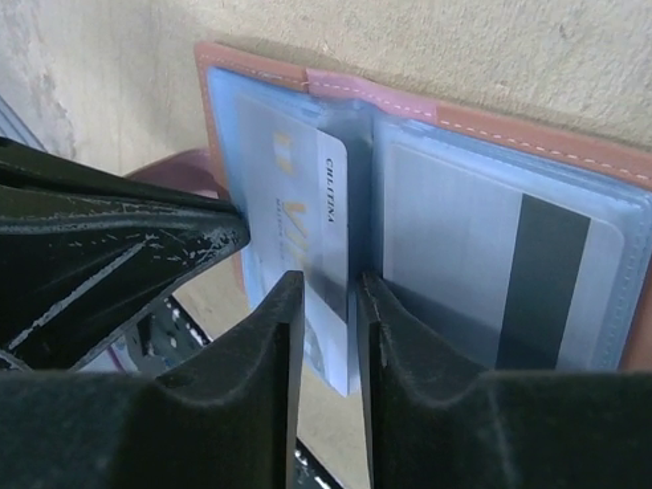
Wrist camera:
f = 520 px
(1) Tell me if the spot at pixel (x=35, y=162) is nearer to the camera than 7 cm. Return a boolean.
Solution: false
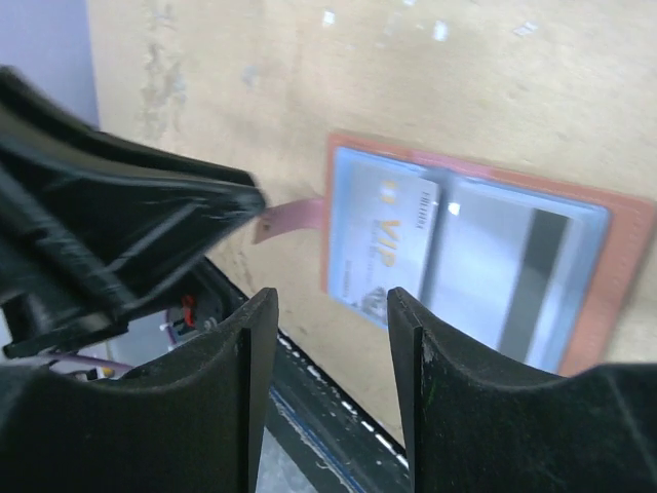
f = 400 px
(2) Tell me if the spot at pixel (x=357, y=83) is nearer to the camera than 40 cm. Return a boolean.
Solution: true
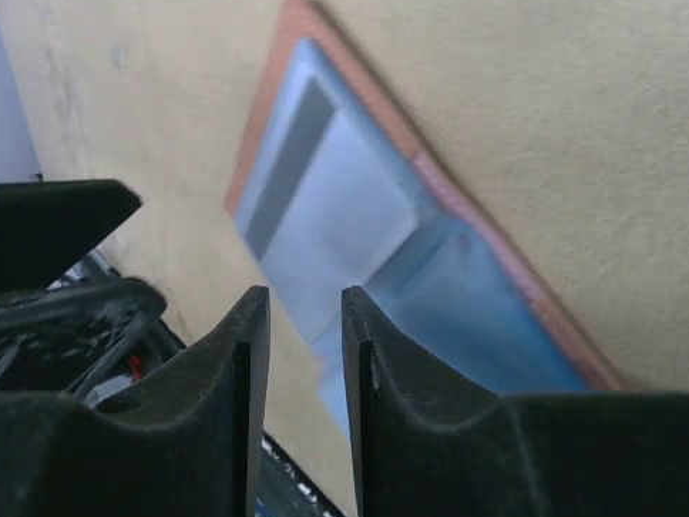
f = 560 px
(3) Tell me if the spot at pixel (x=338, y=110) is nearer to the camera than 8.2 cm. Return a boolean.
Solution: false
